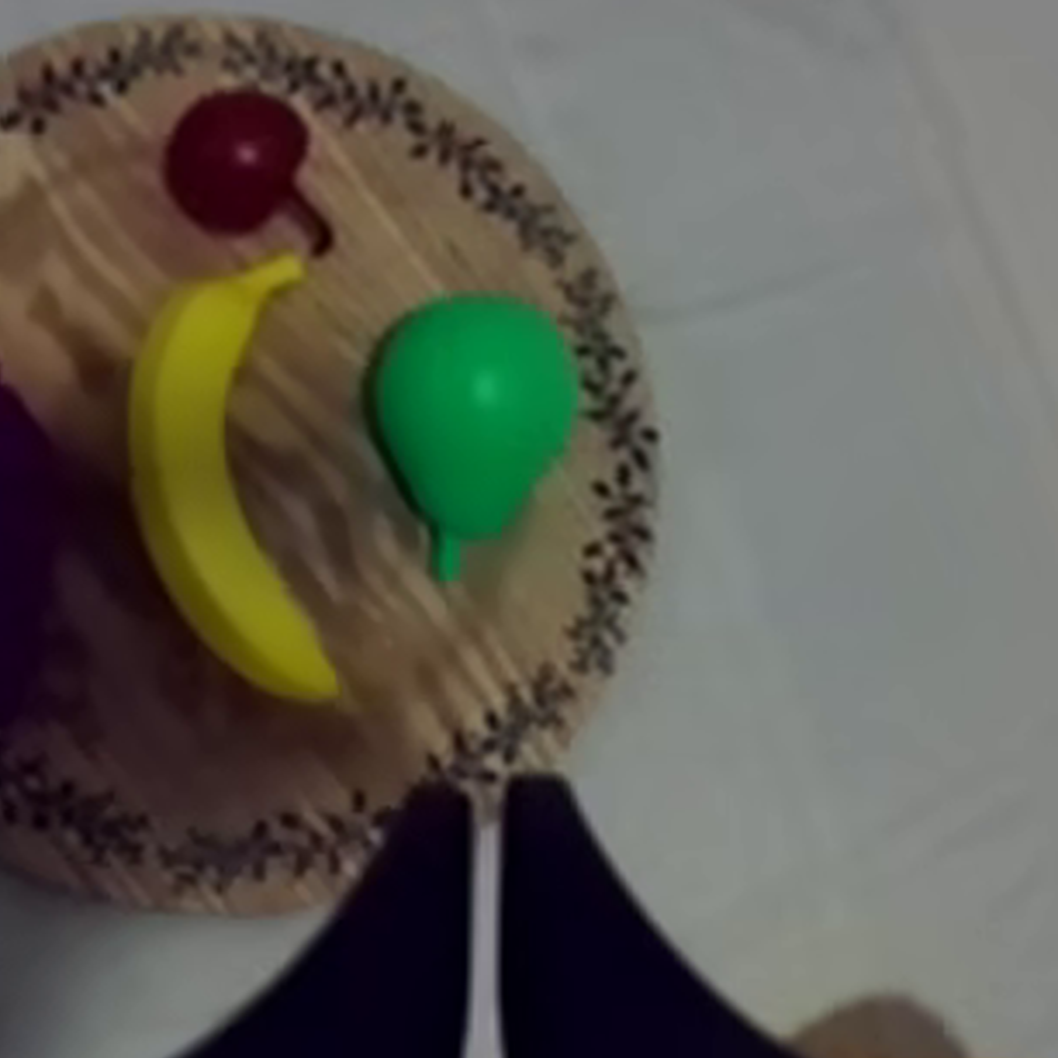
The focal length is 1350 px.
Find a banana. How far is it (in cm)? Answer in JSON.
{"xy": [212, 478], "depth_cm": 39.2}
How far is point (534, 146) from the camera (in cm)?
48.3
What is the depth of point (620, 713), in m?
0.471
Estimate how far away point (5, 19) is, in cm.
41.0
